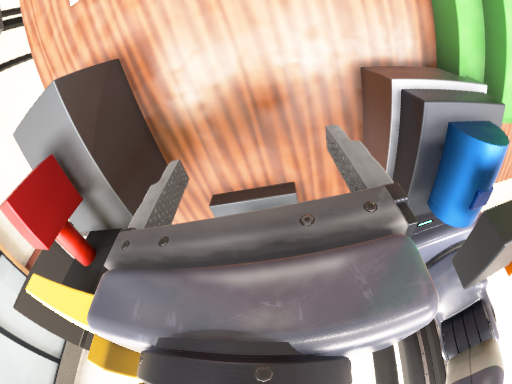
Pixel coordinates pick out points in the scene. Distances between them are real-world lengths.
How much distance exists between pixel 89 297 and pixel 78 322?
0.018 m

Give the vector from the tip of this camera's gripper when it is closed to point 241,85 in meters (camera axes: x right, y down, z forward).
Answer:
(-0.015, -0.102, 0.083)

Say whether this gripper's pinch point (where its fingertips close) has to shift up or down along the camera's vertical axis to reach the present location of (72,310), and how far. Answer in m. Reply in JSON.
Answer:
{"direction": "down", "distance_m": 0.102}

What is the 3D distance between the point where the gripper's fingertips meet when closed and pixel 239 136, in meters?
0.139

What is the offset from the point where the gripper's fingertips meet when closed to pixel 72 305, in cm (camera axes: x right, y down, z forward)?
(-11.2, 10.0, -7.1)

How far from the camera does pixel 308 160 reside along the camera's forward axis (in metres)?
0.301

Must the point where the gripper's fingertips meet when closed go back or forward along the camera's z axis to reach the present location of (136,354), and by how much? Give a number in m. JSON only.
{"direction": "back", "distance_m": 0.076}

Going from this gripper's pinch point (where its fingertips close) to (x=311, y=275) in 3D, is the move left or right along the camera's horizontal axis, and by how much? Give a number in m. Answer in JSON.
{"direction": "right", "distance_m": 0.016}

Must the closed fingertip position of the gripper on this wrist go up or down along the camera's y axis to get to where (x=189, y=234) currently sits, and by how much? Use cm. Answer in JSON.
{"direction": "down", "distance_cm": 4.4}

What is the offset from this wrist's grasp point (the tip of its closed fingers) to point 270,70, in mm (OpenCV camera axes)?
(20, -116, 69)

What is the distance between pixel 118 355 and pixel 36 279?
141mm

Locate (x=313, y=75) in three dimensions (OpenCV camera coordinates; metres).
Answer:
(0.070, -0.141, 0.222)

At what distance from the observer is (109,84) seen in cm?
19.2

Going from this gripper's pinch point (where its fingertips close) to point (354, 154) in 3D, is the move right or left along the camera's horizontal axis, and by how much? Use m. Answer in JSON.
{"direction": "right", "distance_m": 0.055}

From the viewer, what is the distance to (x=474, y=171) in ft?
0.364

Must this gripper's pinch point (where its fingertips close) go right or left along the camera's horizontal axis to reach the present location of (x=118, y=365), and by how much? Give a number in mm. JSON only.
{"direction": "left", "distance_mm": 65}

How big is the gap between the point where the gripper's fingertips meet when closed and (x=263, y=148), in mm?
144

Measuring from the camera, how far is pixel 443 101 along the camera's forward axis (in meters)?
0.115

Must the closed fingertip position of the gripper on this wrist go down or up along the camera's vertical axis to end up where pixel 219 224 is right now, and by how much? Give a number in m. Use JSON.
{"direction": "down", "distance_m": 0.040}
